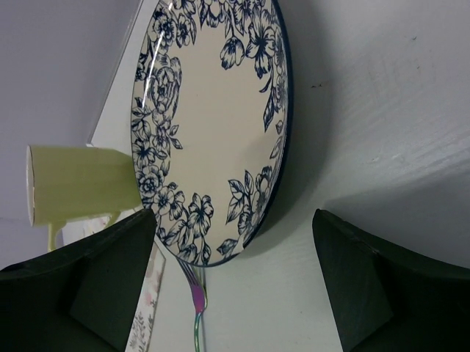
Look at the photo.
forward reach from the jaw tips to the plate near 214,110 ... 3.6 in
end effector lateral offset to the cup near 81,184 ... Left: 5.7 in
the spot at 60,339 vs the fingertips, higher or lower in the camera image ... Lower
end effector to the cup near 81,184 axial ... 3.6 in
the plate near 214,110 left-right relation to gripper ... Left
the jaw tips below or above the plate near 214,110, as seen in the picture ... Below
